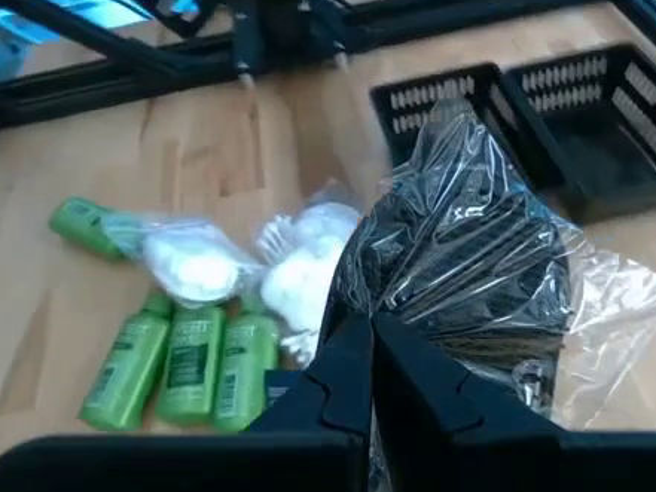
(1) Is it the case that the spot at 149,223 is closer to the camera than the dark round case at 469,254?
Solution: no
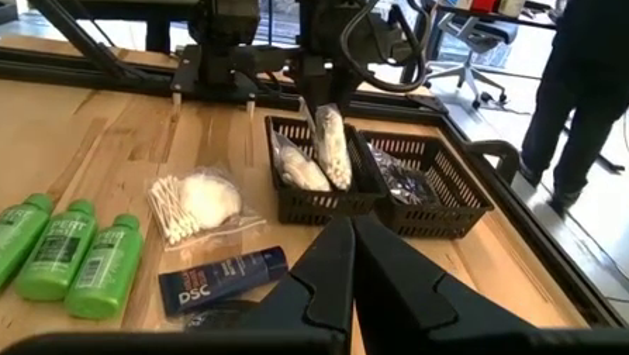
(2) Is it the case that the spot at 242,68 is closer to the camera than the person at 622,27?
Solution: yes
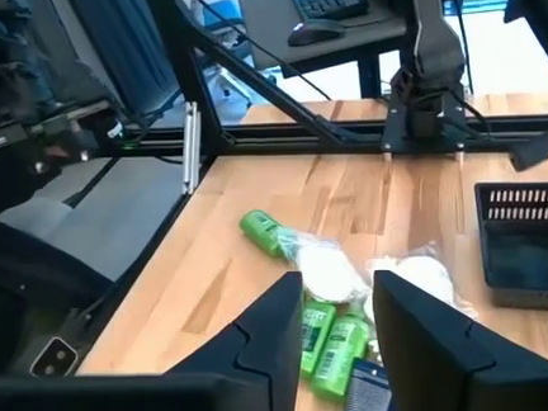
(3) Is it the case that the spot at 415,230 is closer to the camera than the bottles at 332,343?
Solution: no
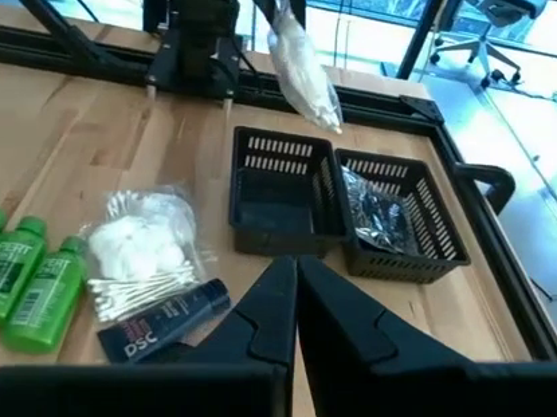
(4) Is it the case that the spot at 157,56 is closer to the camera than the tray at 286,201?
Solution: no
